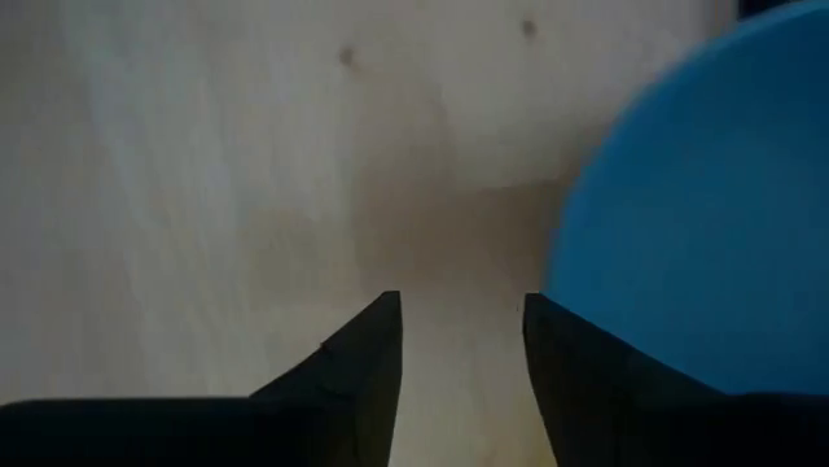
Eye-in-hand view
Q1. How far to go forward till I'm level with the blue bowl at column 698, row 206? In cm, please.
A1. About 5.0 cm.

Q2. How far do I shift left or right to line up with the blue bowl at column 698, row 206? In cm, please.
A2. 9.1 cm right.

